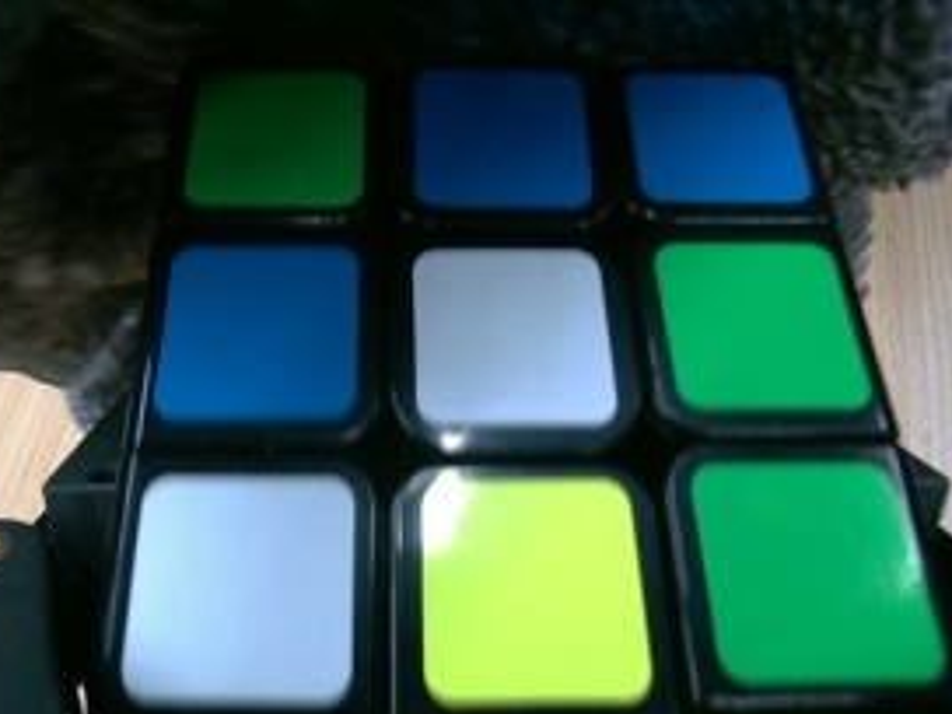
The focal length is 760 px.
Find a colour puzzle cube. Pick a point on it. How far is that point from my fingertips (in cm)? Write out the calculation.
Where the fingertips would meet: pixel (443, 387), depth ≈ 10.8 cm
Colour puzzle cube: pixel (516, 516), depth ≈ 6.8 cm
Forward = object depth − fingertip depth = 6.8 − 10.8 = -4.0 cm
Right of the fingertips ≈ 0.5 cm
Down from the fingertips ≈ 1.3 cm
Distance = √(forward² + right² + down²) = √((-4.0)² + 0.5² + 1.3²) = 4.2 cm
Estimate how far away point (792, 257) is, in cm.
7.8
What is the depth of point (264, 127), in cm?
8.3
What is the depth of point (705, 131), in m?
0.083
